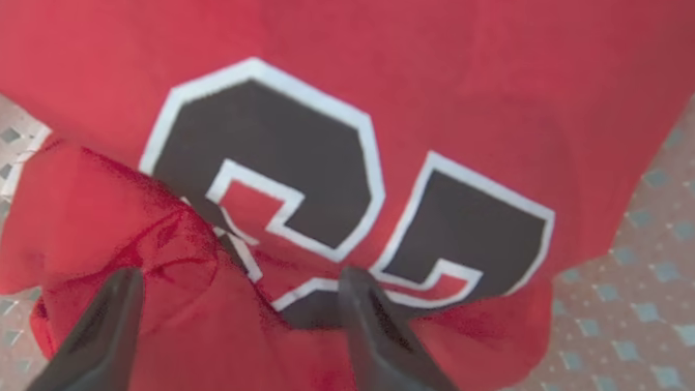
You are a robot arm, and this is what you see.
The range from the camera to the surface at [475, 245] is 11.9 cm.
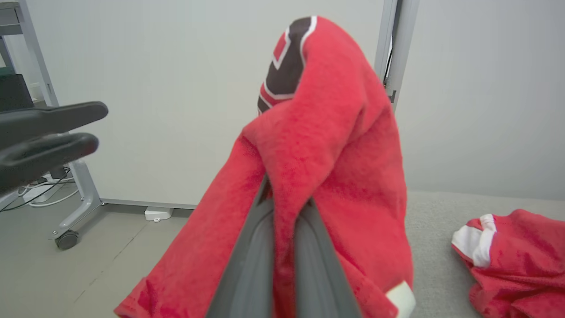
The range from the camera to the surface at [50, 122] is 11.9 cm.
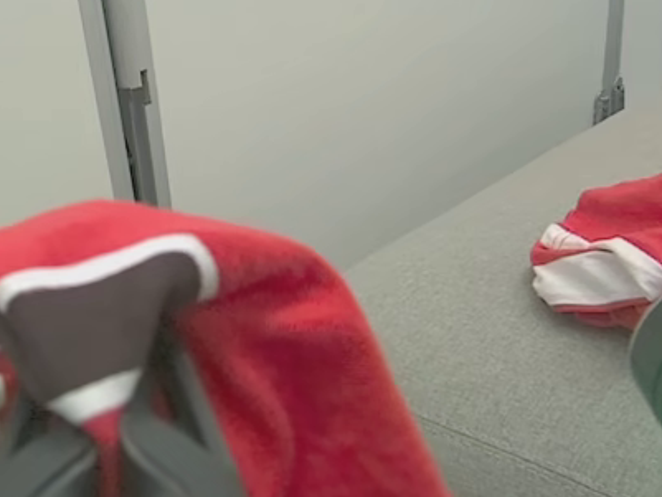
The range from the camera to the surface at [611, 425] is 49.2 cm.
